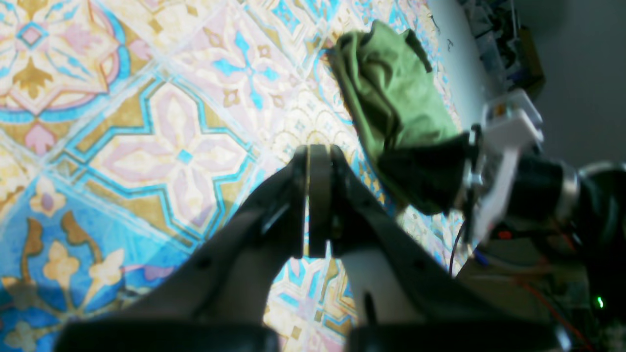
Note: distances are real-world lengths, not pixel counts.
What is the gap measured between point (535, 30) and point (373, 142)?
185.5 centimetres

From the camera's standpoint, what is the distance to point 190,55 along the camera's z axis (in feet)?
0.564

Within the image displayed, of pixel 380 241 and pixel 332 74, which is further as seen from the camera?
pixel 332 74

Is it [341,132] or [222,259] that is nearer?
[222,259]

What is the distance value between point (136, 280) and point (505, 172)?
0.934 feet

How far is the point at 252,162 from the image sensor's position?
189 mm

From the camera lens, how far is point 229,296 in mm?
60

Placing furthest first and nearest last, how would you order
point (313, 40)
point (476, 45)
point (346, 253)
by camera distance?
point (476, 45)
point (313, 40)
point (346, 253)

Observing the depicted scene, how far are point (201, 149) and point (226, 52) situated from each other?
0.080 metres

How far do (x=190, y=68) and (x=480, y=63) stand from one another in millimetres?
1121

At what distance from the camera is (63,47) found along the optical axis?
0.126 meters

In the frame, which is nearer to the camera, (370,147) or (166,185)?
(166,185)

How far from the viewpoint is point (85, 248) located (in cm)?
11.6

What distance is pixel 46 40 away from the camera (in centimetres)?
12.2

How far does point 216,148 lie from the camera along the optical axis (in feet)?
0.563

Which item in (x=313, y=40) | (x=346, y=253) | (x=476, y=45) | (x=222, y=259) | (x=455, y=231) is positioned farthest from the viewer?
(x=476, y=45)

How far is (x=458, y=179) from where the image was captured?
26.7cm

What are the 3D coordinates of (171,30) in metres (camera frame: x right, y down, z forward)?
(-0.092, -0.094, 0.166)

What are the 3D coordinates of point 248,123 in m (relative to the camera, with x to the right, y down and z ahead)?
(-0.051, -0.040, 0.193)

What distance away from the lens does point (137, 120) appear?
0.465 feet

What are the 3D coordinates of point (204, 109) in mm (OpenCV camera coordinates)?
(-73, -45, 171)

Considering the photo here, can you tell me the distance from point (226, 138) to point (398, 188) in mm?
203

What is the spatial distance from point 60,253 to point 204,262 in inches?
3.73
